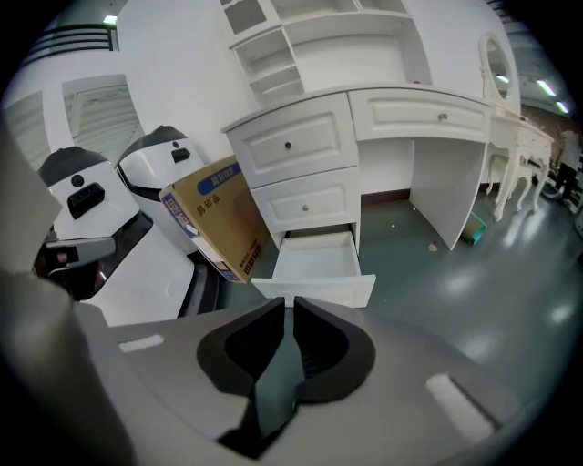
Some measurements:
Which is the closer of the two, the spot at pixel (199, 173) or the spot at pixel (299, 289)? The spot at pixel (299, 289)
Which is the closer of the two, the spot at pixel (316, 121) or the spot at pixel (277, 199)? The spot at pixel (316, 121)
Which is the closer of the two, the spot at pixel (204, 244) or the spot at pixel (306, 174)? The spot at pixel (306, 174)
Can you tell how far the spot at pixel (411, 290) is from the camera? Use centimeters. About 48.8 cm
